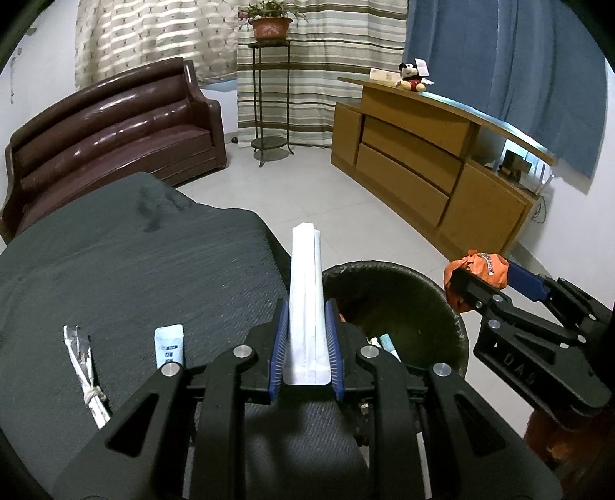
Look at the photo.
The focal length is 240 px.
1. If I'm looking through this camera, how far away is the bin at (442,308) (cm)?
About 27.6 cm.
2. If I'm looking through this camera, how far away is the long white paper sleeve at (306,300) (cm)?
About 11.9 cm.
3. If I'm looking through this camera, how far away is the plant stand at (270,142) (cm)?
About 172.9 cm.
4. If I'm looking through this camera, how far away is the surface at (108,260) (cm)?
About 18.8 cm.
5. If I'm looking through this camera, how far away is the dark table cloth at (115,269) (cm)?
About 18.0 cm.
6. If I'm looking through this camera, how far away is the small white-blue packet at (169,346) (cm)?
About 13.1 cm.
